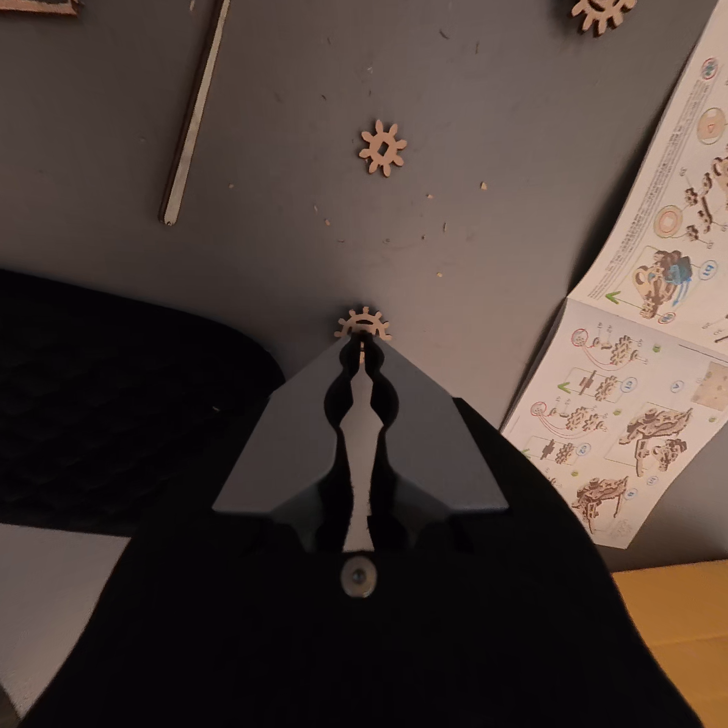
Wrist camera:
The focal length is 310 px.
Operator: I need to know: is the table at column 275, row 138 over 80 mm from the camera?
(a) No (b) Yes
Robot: b
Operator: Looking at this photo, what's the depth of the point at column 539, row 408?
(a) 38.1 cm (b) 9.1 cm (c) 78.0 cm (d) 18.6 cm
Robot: d
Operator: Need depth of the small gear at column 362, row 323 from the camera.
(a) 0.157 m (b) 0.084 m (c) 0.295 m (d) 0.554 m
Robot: a
